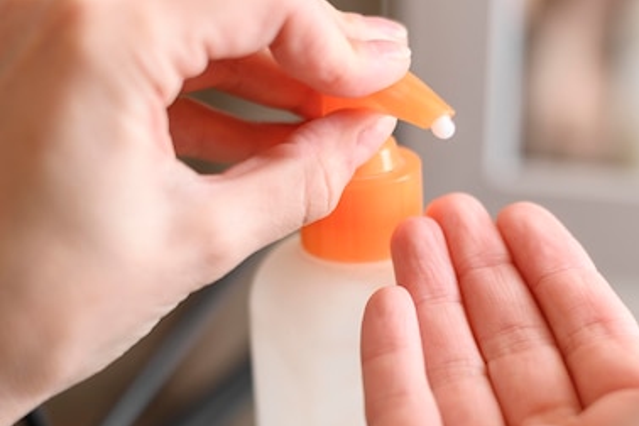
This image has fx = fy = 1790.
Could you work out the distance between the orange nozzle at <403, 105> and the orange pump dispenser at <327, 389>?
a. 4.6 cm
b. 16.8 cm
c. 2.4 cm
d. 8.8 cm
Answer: d. 8.8 cm
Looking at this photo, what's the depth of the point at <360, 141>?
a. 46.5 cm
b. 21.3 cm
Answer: a. 46.5 cm
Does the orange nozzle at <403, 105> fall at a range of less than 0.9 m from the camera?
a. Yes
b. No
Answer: a. Yes
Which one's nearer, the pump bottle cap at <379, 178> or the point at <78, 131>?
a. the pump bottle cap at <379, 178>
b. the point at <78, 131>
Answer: b. the point at <78, 131>
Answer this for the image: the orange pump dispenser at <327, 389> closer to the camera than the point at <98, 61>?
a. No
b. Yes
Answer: a. No
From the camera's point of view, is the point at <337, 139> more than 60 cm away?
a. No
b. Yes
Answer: a. No
